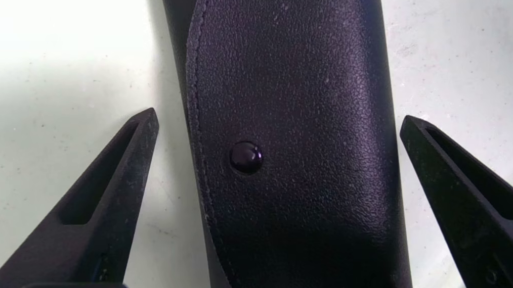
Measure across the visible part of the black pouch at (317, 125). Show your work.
Real span ≈ 5.6 cm
Edge pixels: (190, 140), (393, 117)
Apparent span = √((393 − 190)² + (140 − 117)²) = 204 px
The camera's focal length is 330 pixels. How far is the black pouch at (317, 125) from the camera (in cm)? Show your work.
Distance = focal length × real span / apparent span = 330 × 5.6 / 204 = 9.1 cm
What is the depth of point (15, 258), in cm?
6.3
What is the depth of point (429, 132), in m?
0.11
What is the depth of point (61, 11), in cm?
11.4
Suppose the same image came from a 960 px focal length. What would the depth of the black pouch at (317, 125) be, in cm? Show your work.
Distance = focal length × real span / apparent span = 960 × 5.6 / 204 = 26.4 cm
